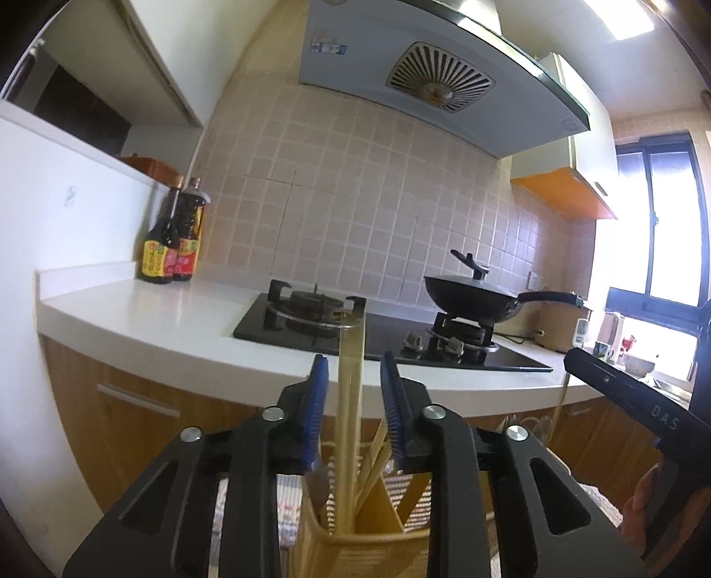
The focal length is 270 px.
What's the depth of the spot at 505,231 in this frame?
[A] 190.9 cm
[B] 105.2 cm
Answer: B
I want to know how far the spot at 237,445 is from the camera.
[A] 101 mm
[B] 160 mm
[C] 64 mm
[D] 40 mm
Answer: C
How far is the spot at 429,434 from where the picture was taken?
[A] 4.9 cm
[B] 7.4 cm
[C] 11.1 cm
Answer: B
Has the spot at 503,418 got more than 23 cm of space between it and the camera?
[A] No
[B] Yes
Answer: B
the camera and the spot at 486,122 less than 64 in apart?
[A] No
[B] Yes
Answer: B
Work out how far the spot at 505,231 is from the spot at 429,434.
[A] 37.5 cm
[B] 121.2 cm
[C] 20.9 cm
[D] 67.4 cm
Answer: B
